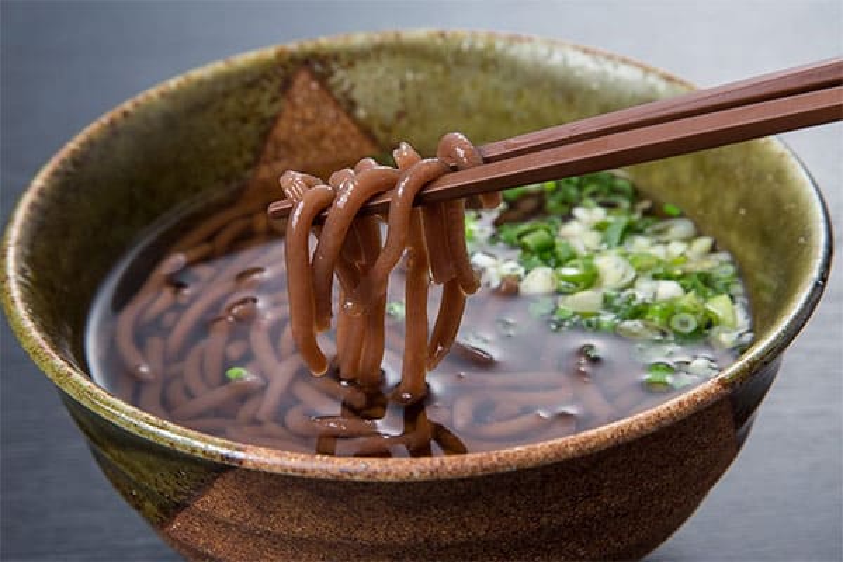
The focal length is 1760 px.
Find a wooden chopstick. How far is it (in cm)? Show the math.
Position in the image: (676, 107)
Edges: (482, 152), (842, 70)
Apparent span = √((842 − 482)² + (152 − 70)²) = 369 px
True span ≈ 7.5 cm
Depth = focal length × true span ÷ apparent span = 1760 × 7.5 ÷ 369 = 35.8 cm
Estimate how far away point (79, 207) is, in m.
0.444
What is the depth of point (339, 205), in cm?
37.0
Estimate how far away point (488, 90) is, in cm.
49.7
